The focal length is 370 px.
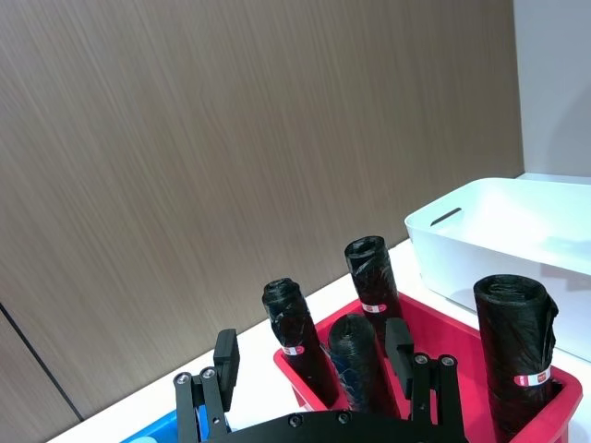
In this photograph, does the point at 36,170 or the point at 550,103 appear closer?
the point at 36,170

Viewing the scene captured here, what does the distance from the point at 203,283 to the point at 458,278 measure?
369mm

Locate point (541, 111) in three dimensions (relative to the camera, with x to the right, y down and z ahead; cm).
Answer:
(52.4, -22.7, 77.3)

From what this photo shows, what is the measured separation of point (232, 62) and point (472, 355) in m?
0.48

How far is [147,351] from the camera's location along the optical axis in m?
0.54

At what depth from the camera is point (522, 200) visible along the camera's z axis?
56.6 centimetres

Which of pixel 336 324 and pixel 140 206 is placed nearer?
pixel 336 324

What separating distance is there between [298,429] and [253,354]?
44.8 centimetres

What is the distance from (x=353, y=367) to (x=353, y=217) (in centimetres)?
42.3

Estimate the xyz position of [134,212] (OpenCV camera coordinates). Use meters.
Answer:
(-0.225, -0.006, 0.501)

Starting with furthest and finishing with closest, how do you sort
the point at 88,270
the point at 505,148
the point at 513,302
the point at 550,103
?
the point at 505,148
the point at 550,103
the point at 88,270
the point at 513,302

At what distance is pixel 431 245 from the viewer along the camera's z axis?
0.50m

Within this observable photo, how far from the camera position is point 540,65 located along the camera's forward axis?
0.74 meters

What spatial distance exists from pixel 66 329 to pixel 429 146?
68.9cm

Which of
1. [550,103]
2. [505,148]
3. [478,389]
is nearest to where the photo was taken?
[478,389]

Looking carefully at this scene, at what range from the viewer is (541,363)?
0.864 feet

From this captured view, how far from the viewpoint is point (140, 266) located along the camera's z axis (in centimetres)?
51.8

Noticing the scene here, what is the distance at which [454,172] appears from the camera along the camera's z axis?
766 millimetres

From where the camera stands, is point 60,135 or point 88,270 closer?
point 60,135

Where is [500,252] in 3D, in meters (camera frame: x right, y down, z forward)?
(0.224, 0.039, 0.398)

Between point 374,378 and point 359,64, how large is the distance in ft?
1.69

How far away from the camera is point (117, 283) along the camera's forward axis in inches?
20.00

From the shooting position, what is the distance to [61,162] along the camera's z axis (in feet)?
1.48
